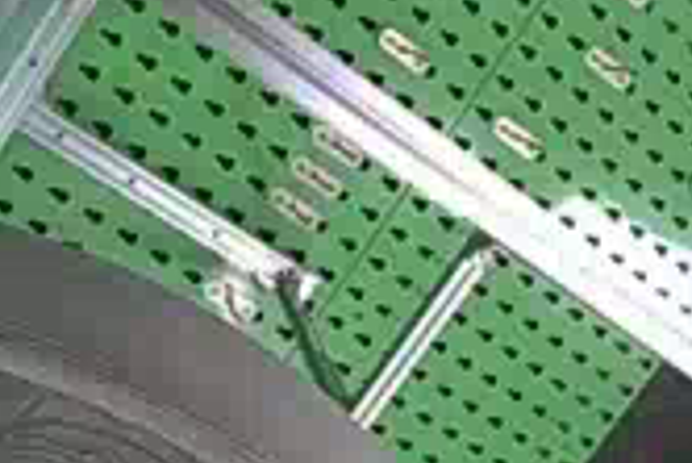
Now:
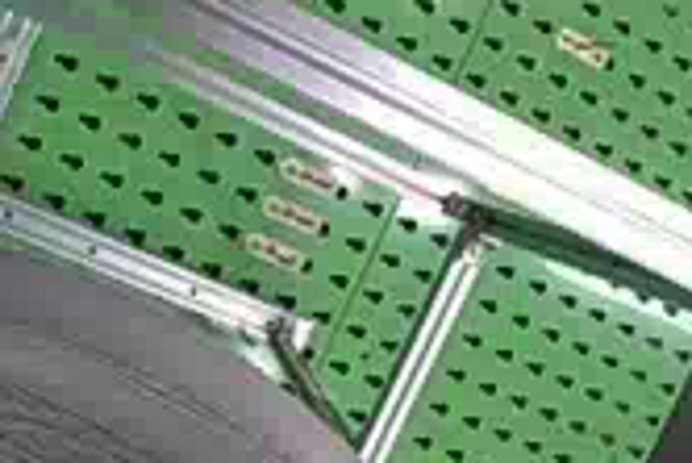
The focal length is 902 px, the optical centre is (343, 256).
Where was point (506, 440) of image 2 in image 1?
[472, 411]
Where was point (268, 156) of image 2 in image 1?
[303, 120]
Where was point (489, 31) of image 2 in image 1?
[526, 39]
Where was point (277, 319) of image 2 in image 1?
[287, 270]
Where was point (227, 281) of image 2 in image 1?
[246, 228]
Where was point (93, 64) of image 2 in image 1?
[157, 10]
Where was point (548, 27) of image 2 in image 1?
[580, 44]
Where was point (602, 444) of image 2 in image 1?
[558, 430]
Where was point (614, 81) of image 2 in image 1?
[631, 104]
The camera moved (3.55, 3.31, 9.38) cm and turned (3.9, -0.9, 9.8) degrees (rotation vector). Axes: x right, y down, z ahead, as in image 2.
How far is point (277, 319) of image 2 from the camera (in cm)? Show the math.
Same point in image 1: (287, 270)
Lens distortion: small
With the camera's turn undone = (287, 270) rotated by (-3.9, 0.9, -9.8) degrees = (309, 339)
Disparity in x = 309 - 277 = 32 px
Pixels from centre = 309 - 343 = -34 px
Depth = (focal length * move right - pixels from centre * move ahead) / disparity = (902 * 3.55 - (-34) * 9.38) / 32 = (3202.1 - (-318.92)) / 32 = 3521.02 / 32 = 110.0 cm
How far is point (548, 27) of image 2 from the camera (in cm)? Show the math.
Same point in image 1: (580, 44)
Lens distortion: small
With the camera's turn undone = (580, 44) rotated by (-3.9, 0.9, -9.8) degrees = (557, 69)
Disparity in y = 69 - 27 = 42 px
Pixels from centre = 69 - 256 = -187 px
Depth = (focal length * move down - pixels from centre * move ahead) / disparity = (902 * 3.31 - (-187) * 9.38) / 42 = (2985.62 - (-1754.06)) / 42 = 4739.68 / 42 = 112.8 cm
